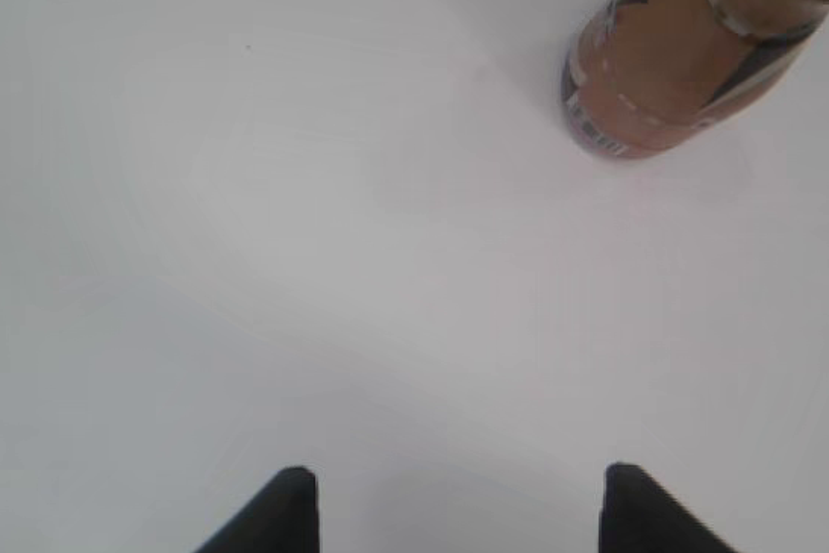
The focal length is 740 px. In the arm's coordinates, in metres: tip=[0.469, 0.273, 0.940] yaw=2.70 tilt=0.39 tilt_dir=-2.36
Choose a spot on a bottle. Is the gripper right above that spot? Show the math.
Bottle: pixel (670, 59)
Where the gripper would land: (393, 404)
Error right in the image ≈ 0.073 m
Error up in the image ≈ 0.108 m
Image right, in the arm's axes = (cos(yaw), sin(yaw)) = (cos(2.70), sin(2.70)) = (-0.904, 0.427)
Image up, in the arm's axes = (-sin(yaw), cos(yaw)) = (-0.427, -0.904)
Move = error right × image right + error up × image up = 0.073 × (-0.904, 0.427) + 0.108 × (-0.427, -0.904) = (-0.112, -0.066) m
Goal = tip + move = (0.469, 0.273) + (-0.112, -0.066) = (0.357, 0.207) m
Distance to move = √((-0.112)² + (-0.066)²) = 0.130 m
Lined up (within 0.02 m)? 0.130 ≥ 0.02, so no
